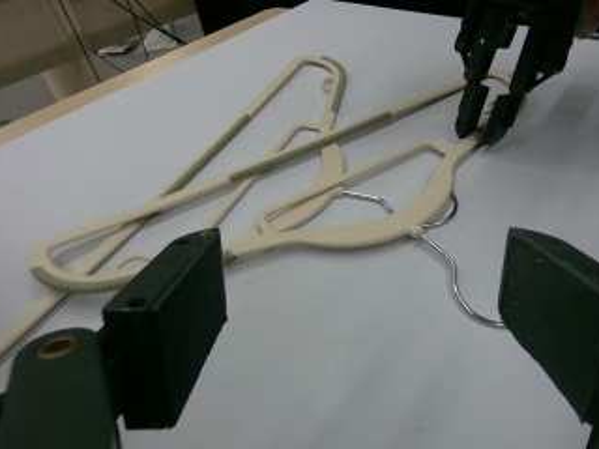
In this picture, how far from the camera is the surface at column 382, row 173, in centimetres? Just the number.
29.9
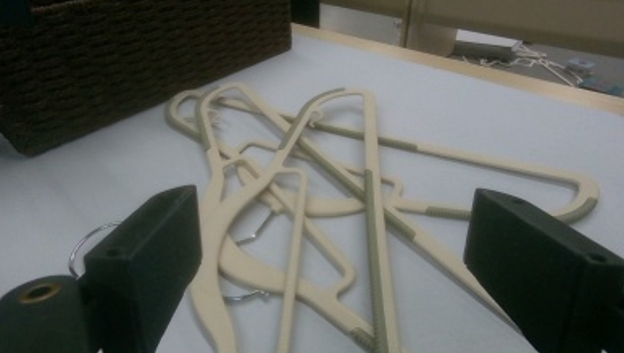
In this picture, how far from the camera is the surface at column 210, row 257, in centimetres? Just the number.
23.1
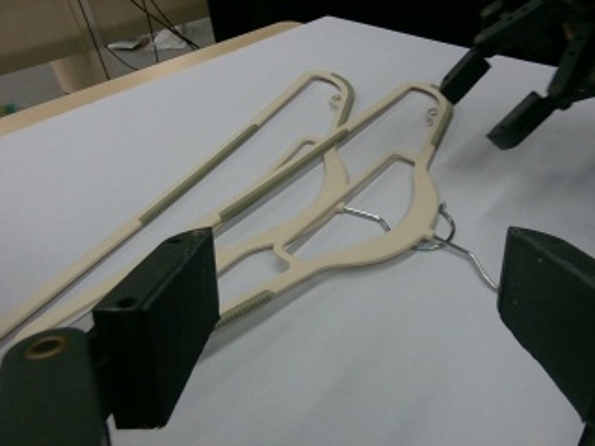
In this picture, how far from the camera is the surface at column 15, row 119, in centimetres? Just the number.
47.5
